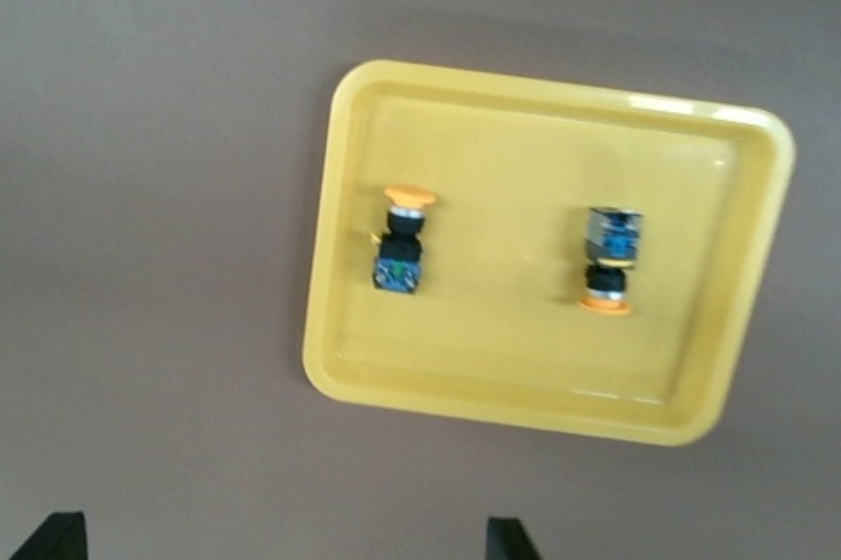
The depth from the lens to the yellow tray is 55.7 centimetres.
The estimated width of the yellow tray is 33.5 centimetres.
